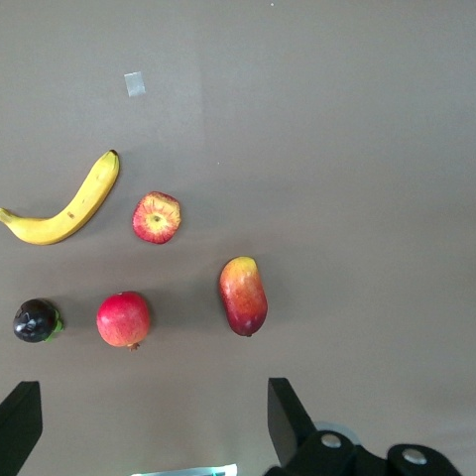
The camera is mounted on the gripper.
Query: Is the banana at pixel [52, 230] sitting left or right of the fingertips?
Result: Left.
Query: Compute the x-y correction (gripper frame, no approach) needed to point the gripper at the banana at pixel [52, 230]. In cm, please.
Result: 17.2 cm left; 4.6 cm up.
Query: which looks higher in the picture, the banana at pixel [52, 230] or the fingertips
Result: The banana at pixel [52, 230].
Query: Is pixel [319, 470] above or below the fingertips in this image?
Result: Below.
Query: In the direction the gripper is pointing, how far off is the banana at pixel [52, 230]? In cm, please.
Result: 38.0 cm.
